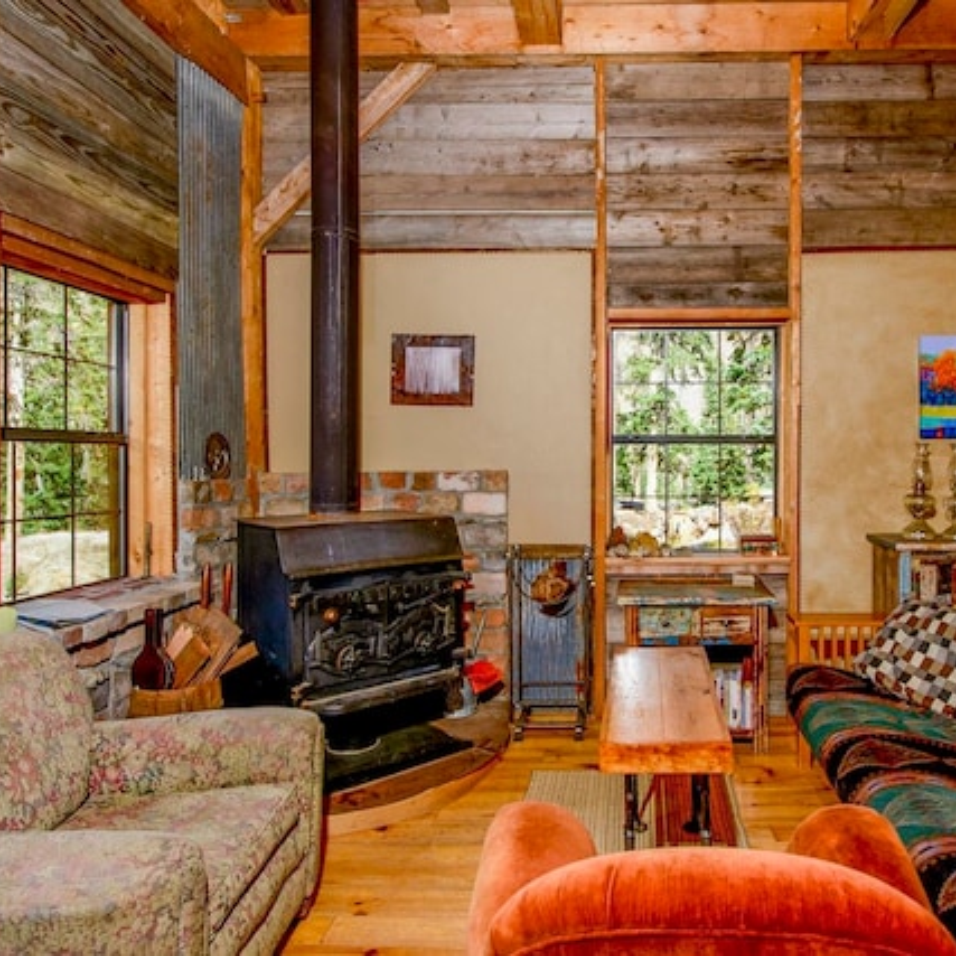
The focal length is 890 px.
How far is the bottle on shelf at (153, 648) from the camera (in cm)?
311.7
